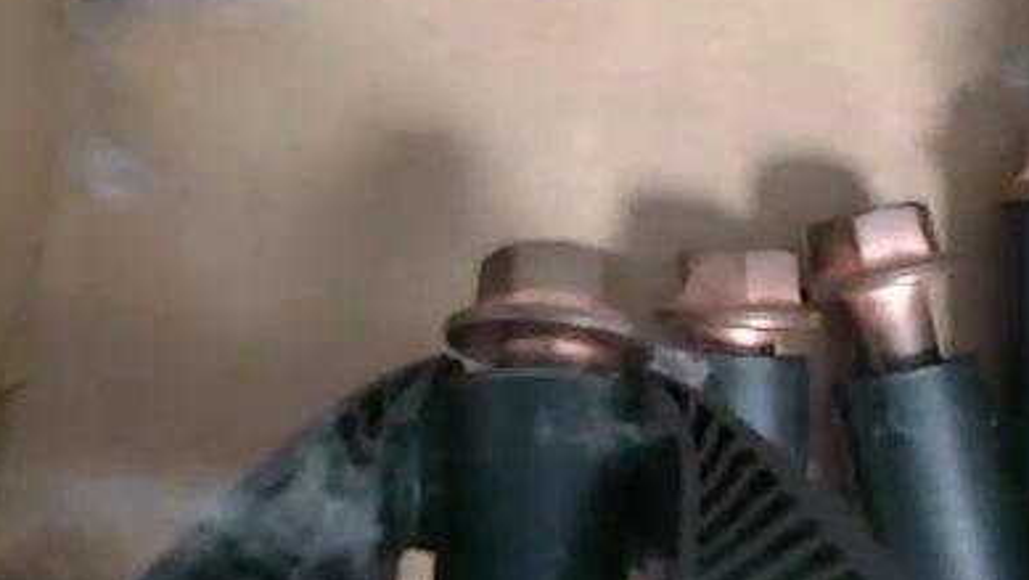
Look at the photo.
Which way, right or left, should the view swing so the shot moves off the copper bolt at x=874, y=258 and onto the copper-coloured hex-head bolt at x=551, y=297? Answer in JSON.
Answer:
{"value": "left"}
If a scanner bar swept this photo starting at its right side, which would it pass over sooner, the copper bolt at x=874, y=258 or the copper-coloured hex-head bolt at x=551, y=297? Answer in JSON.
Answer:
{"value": "the copper bolt"}
